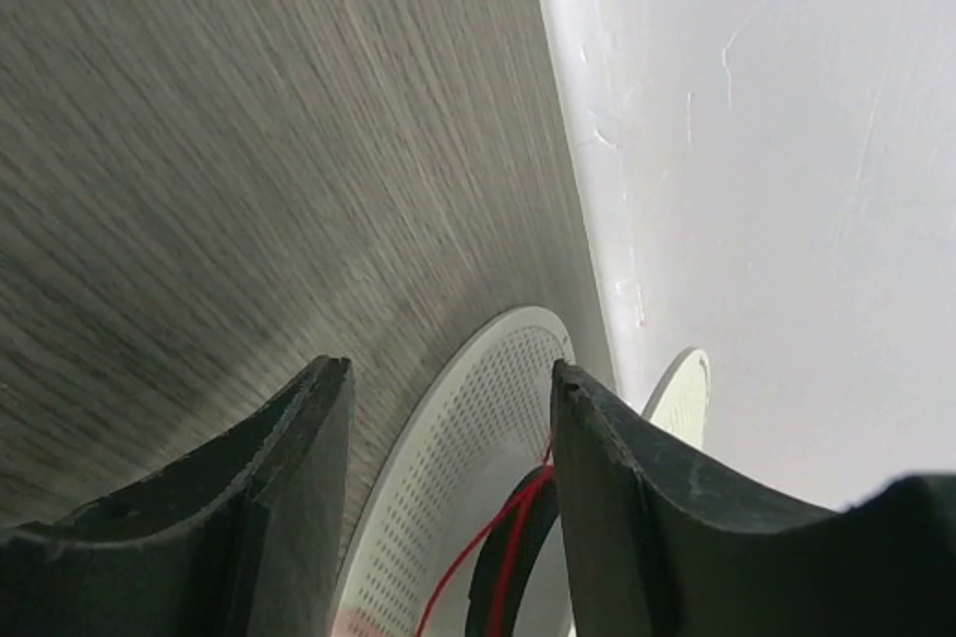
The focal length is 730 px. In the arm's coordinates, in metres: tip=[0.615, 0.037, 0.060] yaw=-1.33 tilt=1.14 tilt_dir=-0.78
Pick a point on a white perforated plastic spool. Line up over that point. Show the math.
White perforated plastic spool: pixel (488, 403)
Going straight down, the gripper lands at: (306, 339)
Gap right in the image: about 0.095 m
Gap up in the image: about -0.066 m
Image right, in the arm's axes = (cos(yaw), sin(yaw)) = (cos(-1.33), sin(-1.33)) = (0.238, -0.971)
Image up, in the arm's axes = (-sin(yaw), cos(yaw)) = (0.971, 0.238)
Move = gap right * image right + gap up * image up = 0.095 * (0.238, -0.971) + (-0.066) * (0.971, 0.238) = (-0.041, -0.108) m
Target = tip + move = (0.615, 0.037) + (-0.041, -0.108) = (0.574, -0.071) m
Length of the move = sqrt((-0.041)^2 + (-0.108)^2) = 0.116 m
Lined up before the move (within 0.02 m)? 0.116 >= 0.02, so no
